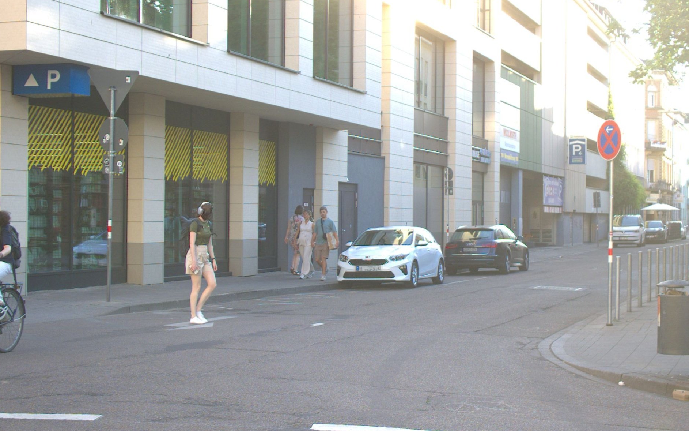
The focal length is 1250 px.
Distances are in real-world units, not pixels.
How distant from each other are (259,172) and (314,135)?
12.6 ft

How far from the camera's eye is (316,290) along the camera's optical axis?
27268 mm

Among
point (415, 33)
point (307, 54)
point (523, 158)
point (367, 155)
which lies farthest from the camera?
point (523, 158)

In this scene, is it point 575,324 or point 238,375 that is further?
point 575,324

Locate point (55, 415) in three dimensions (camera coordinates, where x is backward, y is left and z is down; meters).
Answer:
(-9.48, 2.19, 1.50)

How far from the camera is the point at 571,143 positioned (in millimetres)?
70312

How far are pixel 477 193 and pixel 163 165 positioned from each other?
25.3 meters

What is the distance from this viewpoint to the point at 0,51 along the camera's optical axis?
62.1 feet

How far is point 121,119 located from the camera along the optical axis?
24.4 meters

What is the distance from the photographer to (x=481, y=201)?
49.7 meters

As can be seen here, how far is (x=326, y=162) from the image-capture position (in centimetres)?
3412

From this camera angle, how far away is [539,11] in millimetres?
61898

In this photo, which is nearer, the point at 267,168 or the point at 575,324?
the point at 575,324

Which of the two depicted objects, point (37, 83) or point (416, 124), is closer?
point (37, 83)

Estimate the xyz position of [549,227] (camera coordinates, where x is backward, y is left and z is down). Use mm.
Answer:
(-72564, -11865, 653)

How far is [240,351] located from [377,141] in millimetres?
24189

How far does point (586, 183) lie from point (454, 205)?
95.1 feet

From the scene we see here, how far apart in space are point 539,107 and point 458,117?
1529 centimetres

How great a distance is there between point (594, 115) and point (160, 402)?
6939 centimetres

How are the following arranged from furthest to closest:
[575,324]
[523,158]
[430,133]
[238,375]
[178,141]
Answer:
[523,158] > [430,133] > [178,141] > [575,324] > [238,375]

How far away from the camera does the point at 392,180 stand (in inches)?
1556

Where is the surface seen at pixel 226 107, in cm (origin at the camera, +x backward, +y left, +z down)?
(-2800, 265, -240)

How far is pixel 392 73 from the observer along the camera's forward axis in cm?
3983
